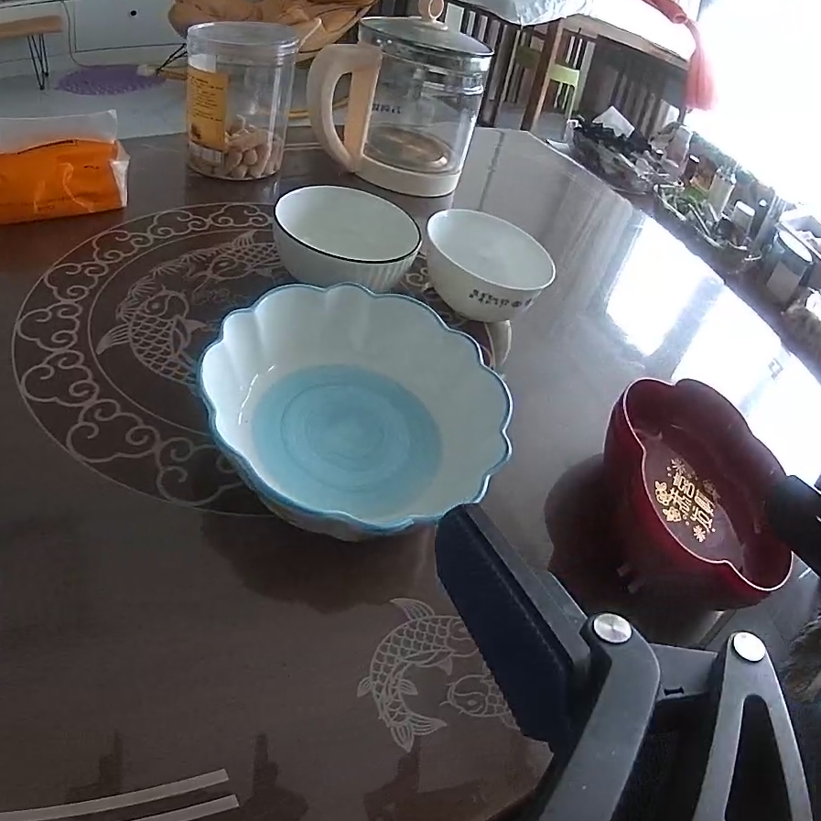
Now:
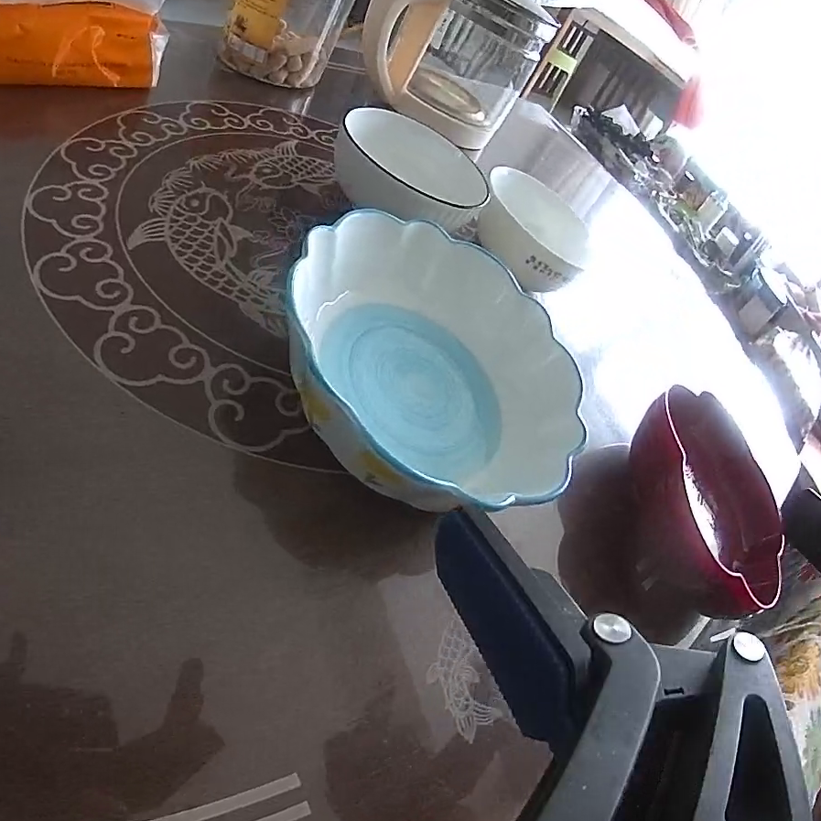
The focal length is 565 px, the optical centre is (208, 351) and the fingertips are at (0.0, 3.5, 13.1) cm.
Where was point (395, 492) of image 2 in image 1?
[314, 527]
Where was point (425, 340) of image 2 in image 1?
[363, 390]
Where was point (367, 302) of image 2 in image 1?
[301, 367]
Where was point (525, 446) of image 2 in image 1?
[460, 469]
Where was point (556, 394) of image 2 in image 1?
[485, 417]
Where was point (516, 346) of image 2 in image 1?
[450, 380]
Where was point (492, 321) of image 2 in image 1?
[427, 361]
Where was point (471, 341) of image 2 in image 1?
[411, 383]
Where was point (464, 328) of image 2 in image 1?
[402, 372]
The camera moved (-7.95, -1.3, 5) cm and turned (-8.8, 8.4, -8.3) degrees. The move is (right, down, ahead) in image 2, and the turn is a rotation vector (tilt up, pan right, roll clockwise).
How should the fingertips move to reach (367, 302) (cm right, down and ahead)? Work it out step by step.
Same point in image 1: (301, 367)
Lens distortion: small
Corrected for the turn = (301, 367) rotated by (8.8, -8.4, 8.3) degrees = (221, 288)
Shift in x = 221 - 367 = -146 px
Pixels from centre = 221 - 208 = 13 px
Depth = (focal length * move right - pixels from centre * move ahead) / shift = (565 * (-7.95) - 13 * 5) / (-146) = (-4491.75 - 65) / (-146) = -4556.75 / (-146) = 31.2 cm
Right of the camera: about 9.0 cm
Down from the camera: about -2.8 cm
From the fingertips = (right, down, depth) - fingertips = (9.0, -2.8, 31.2) - (0.0, 3.5, 13.1) = (9.0, -6.3, 18.1) cm
Would the fingertips close on that exact spot? no
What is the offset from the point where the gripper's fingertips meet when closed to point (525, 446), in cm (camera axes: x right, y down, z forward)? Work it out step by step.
Same point in image 1: (460, 469)
Lens distortion: too large to triangulate
Depth by eye: about 26.0 cm
Right of the camera: about 16.6 cm
Down from the camera: about 5.0 cm
From the fingertips = (right, down, depth) - fingertips = (16.6, 5.0, 26.0) - (0.0, 3.5, 13.1) = (16.6, 1.5, 12.9) cm
Would the fingertips close on that exact spot? no
